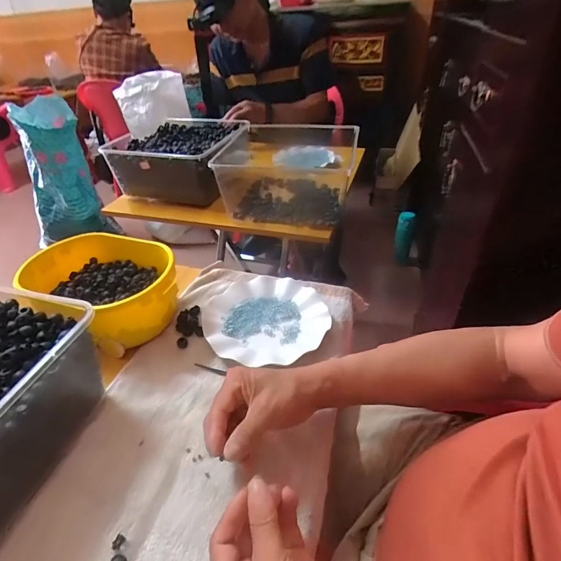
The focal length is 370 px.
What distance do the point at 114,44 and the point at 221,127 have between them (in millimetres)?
1158

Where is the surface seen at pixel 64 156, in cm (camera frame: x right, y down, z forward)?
(-81.4, -46.6, 132.3)

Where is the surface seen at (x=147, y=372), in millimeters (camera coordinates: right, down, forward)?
(-183, 126, 497)

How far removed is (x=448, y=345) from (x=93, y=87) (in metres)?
1.968

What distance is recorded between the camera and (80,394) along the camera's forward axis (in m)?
0.453

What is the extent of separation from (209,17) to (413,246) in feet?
3.499

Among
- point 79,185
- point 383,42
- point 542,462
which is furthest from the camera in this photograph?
point 383,42

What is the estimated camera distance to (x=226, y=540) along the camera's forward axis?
0.298 meters

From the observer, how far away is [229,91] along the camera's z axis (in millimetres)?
1488

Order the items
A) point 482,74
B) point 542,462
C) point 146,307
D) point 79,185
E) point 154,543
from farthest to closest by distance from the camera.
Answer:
point 79,185, point 482,74, point 146,307, point 154,543, point 542,462

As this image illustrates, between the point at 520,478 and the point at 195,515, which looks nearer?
the point at 520,478

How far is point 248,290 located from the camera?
2.002ft

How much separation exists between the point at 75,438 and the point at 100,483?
70mm

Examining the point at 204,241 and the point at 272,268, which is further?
the point at 204,241

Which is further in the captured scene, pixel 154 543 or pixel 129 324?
pixel 129 324

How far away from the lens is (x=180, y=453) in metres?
0.410

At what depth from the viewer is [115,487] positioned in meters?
0.389

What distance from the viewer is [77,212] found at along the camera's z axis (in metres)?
1.494

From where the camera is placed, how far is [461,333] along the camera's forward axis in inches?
17.34

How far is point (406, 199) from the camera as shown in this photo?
1654 millimetres

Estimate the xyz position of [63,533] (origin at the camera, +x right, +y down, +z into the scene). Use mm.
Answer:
(-219, 255, 366)

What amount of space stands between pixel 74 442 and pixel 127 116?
1355mm

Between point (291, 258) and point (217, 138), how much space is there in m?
0.599
